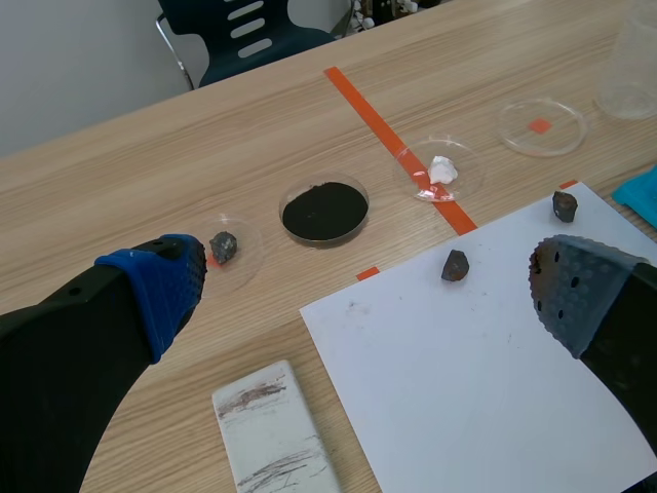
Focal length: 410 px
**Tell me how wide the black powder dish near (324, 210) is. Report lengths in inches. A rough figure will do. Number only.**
3

